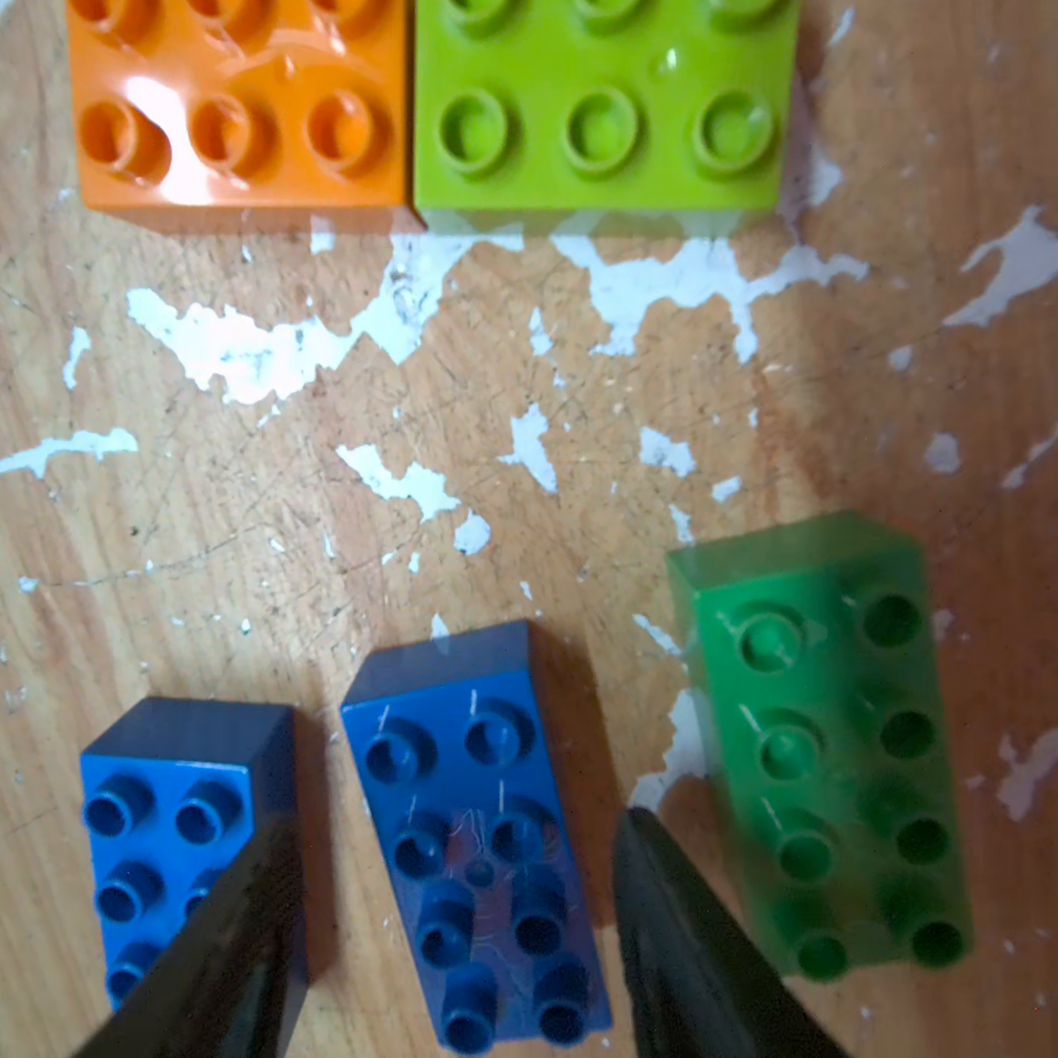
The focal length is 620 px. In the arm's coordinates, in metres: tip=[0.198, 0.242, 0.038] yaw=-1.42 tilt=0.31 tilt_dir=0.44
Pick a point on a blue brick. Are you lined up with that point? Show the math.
Blue brick: at (454, 749)
Where the gripper would land: (466, 825)
Offset right in the picture ≈ -0.002 m
Offset up in the picture ≈ 0.013 m
Picture right, in the arm's axes = (cos(yaw), sin(yaw)) = (cos(-1.42), sin(-1.42)) = (0.150, -0.989)
Picture up, in the arm's axes = (-sin(yaw), cos(yaw)) = (0.989, 0.150)
Move = offset right · picture right + offset up · picture up = -0.002 · (0.150, -0.989) + 0.013 · (0.989, 0.150) = (0.013, 0.004) m
Goal = tip + move = (0.198, 0.242) + (0.013, 0.004) = (0.211, 0.246) m
Length of the move = √(0.013² + 0.004²) = 0.014 m
Lined up (within 0.02 m)? 0.014 < 0.02, so yes
